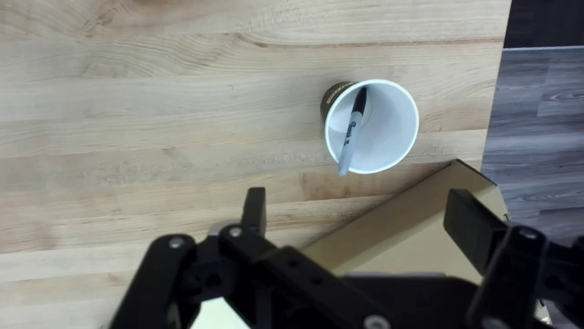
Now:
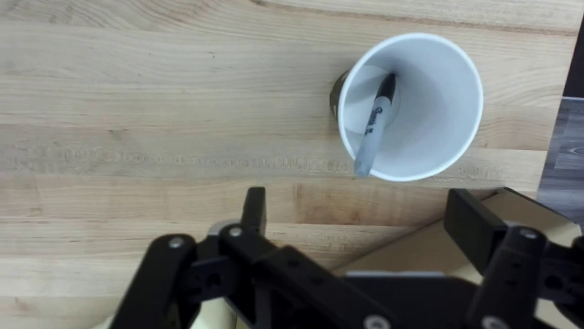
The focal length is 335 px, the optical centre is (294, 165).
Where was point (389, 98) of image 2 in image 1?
[361, 111]
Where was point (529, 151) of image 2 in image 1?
[473, 131]
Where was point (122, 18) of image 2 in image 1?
[163, 69]
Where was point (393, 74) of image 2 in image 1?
[365, 88]
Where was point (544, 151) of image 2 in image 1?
[484, 129]
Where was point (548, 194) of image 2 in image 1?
[533, 141]
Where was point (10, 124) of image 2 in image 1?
[92, 152]
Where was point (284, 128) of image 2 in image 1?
[289, 133]
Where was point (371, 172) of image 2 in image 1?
[350, 169]
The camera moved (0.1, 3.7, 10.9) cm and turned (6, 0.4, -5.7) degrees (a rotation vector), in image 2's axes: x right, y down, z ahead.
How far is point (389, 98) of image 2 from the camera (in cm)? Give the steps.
Same point in image 1: (361, 111)
Lens distortion: small
Without the rotation = (361, 111) rotated by (-6, -0.4, 5.7) degrees = (361, 153)
Shift in y = 153 - 98 = 55 px
Pixels from centre = 153 - 165 = -12 px
Depth = (focal length * move down - pixels from centre * move ahead) / shift = (335 * 3.7 - (-12) * 10.9) / 55 = (1239.5 - (-130.8)) / 55 = 1370.3 / 55 = 24.9 cm
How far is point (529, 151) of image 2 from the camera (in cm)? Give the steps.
Same point in image 1: (473, 131)
Lens distortion: small
Without the rotation = (473, 131) rotated by (-6, -0.4, 5.7) degrees = (470, 184)
Shift in x = 470 - 529 = -59 px
Pixels from centre = 470 - 294 = 176 px
Depth = (focal length * move right - pixels from centre * move ahead) / shift = (335 * 0.1 - 176 * 10.9) / (-59) = (33.5 - 1918.4) / (-59) = -1884.9 / (-59) = 31.9 cm
